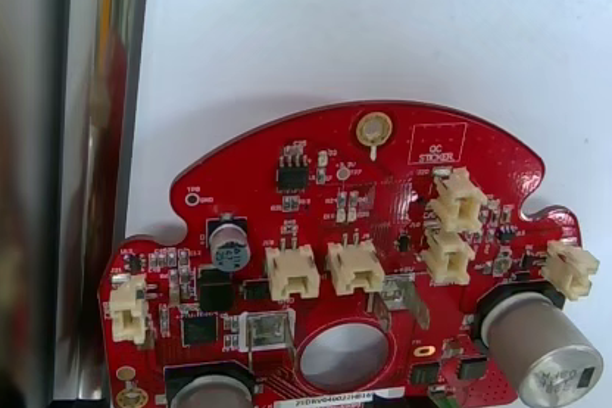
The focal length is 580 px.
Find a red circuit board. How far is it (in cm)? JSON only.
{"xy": [390, 195], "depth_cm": 9.9}
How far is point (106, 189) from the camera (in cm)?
10.1
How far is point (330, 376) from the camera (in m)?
0.118
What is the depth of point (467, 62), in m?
0.109
